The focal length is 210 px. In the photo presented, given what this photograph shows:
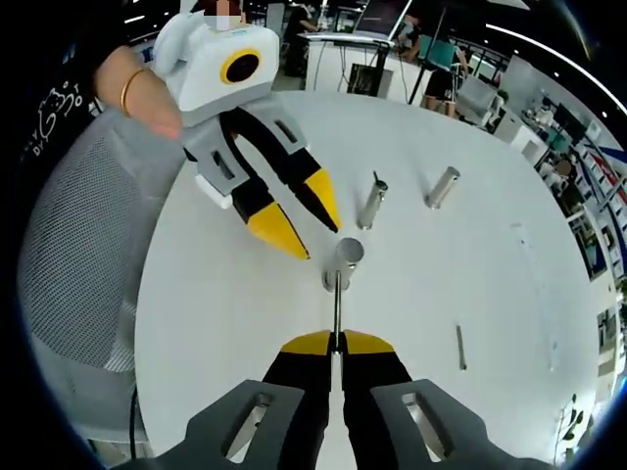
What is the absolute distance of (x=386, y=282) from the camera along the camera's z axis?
7.83 inches

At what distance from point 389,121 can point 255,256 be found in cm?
39.7

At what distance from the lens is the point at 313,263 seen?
0.201m

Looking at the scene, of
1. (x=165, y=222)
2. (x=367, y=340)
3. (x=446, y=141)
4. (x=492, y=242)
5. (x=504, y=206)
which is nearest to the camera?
(x=367, y=340)

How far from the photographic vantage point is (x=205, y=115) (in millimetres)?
104

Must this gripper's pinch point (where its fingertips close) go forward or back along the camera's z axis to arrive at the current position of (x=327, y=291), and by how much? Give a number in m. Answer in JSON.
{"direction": "forward", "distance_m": 0.063}

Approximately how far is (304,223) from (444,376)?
22.2 cm

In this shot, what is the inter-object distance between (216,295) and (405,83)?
85.55 inches

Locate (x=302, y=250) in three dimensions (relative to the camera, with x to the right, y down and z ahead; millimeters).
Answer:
(-16, 7, 142)

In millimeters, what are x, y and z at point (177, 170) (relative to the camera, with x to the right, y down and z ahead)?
(-245, -113, 265)

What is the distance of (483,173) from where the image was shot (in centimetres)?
35.2

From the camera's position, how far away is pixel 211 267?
0.184 meters

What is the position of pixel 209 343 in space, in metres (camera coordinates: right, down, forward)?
(-0.104, 0.093, 0.147)

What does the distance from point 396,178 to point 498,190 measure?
0.917 feet

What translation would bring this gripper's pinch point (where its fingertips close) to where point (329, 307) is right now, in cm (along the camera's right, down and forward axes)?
(-0.1, 0.0, 5.4)

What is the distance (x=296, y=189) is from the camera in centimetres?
15.1

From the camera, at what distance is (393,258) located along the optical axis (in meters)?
0.214

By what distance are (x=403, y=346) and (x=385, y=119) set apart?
435mm

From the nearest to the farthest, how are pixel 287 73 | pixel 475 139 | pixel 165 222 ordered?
pixel 165 222
pixel 475 139
pixel 287 73

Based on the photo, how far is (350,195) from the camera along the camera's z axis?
10.00 inches

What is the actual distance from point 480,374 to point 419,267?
15.5 cm

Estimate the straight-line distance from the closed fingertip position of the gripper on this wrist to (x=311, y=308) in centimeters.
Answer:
5.5

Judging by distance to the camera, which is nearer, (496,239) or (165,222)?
(165,222)

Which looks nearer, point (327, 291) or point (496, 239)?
point (327, 291)

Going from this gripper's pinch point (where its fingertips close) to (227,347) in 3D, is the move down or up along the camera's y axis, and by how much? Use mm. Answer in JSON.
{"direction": "down", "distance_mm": 32}

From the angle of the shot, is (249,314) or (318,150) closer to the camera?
(249,314)

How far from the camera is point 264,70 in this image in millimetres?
98
